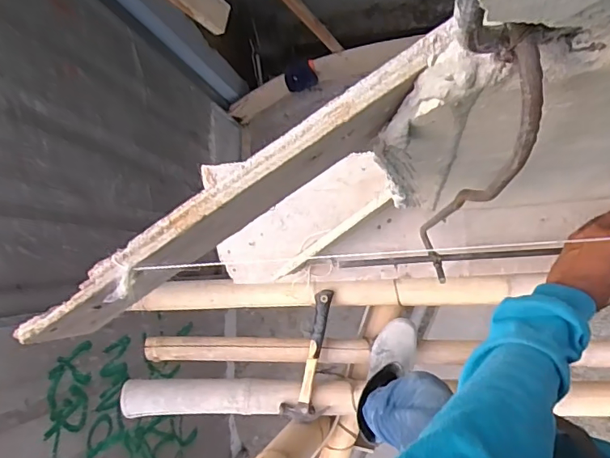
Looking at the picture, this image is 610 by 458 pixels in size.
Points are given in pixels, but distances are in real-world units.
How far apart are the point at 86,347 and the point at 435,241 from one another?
1356 millimetres

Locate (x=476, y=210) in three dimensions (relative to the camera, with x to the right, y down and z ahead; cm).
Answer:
(20.7, -2.1, 58.1)

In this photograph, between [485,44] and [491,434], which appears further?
[491,434]

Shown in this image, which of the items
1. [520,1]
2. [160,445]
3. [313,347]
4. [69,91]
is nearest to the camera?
[520,1]

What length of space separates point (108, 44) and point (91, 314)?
186.2cm

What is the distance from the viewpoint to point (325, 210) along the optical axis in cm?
62.5

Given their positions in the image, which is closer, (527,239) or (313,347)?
(527,239)

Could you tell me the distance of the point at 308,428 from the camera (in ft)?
3.83

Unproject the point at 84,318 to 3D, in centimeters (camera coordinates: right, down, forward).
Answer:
(-11.9, 4.9, 27.2)

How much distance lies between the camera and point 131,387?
1255 millimetres

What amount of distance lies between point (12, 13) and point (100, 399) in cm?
116.3

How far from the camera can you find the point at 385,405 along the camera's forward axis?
2.473 feet

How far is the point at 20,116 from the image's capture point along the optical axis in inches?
57.23

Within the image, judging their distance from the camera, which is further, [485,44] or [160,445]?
[160,445]

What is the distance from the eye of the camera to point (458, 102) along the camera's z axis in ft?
0.72

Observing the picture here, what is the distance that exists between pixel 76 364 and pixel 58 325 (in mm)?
1445

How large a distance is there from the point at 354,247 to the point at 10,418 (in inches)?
43.73

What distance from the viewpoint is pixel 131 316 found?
1805mm

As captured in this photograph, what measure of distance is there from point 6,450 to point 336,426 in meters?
0.81

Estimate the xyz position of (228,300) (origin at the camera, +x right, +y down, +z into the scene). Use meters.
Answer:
(-0.198, 0.191, 1.293)

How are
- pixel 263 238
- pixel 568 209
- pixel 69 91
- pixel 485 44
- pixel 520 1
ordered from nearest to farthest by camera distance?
pixel 520 1
pixel 485 44
pixel 568 209
pixel 263 238
pixel 69 91

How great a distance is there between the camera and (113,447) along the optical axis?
1.65 metres

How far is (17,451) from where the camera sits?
4.106 feet
